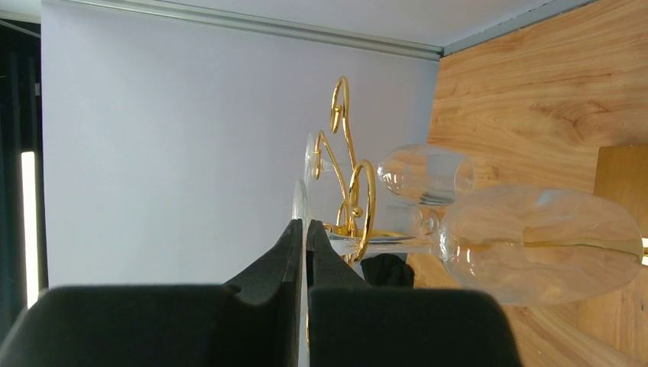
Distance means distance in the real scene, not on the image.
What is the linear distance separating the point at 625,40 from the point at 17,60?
299.5 centimetres

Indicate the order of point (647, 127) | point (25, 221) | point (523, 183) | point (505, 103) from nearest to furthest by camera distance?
point (647, 127)
point (523, 183)
point (505, 103)
point (25, 221)

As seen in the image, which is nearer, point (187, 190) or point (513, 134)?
point (513, 134)

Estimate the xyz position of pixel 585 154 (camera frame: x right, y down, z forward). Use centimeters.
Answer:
(33.1, -3.4, 40.6)

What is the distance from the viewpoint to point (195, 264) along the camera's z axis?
88.5 cm

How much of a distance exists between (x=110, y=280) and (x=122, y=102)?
46.4cm

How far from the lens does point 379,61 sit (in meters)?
0.846

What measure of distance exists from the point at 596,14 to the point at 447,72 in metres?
0.370

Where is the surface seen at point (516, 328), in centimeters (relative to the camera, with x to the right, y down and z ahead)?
(29.5, 22.1, 49.1)

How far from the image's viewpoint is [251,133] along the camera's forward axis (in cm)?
83.8

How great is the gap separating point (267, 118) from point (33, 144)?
7.612ft

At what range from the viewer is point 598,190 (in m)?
0.367

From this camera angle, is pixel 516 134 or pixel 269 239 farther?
pixel 269 239

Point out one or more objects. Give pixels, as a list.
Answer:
- wine glass (535,245)

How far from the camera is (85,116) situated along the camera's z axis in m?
0.777

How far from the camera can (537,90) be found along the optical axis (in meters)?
0.493

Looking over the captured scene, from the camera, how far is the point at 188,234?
86.7 cm

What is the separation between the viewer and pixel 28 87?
7.151 ft
